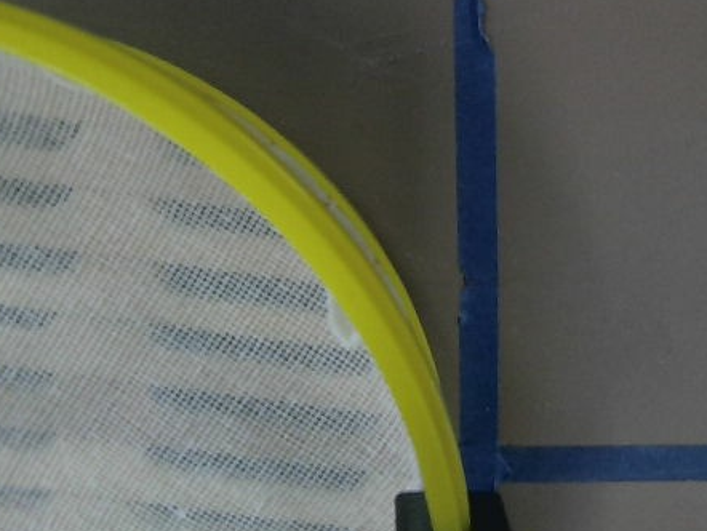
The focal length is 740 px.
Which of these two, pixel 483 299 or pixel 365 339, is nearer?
pixel 365 339

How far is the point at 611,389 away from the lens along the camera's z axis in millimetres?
188

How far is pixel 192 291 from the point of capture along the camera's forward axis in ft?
0.530

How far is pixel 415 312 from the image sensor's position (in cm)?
17.8

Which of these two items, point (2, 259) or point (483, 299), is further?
point (483, 299)

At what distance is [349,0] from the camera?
0.593ft

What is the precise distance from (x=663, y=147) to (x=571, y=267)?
0.119 feet

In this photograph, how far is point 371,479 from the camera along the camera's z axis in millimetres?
162

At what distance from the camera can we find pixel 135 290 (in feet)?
0.536

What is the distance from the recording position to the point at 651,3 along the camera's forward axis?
173 mm

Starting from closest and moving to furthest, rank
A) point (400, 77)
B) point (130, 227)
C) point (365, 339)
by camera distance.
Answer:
point (365, 339)
point (130, 227)
point (400, 77)

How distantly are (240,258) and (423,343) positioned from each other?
0.140 feet

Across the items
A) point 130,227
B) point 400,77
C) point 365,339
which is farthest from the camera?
point 400,77

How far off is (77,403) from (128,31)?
9.1 cm

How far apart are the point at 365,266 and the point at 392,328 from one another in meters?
0.011

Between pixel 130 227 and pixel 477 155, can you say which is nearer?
pixel 130 227

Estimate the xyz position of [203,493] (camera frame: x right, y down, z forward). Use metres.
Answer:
(-0.034, 0.052, 0.170)

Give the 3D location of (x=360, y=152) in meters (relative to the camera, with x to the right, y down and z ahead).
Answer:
(0.002, -0.028, 0.186)

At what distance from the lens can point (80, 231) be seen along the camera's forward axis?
161mm

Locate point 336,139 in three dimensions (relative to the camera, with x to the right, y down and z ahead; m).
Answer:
(-0.004, -0.031, 0.186)

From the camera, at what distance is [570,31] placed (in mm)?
176

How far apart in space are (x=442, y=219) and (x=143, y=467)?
0.300 ft

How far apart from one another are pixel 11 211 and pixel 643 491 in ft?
0.548
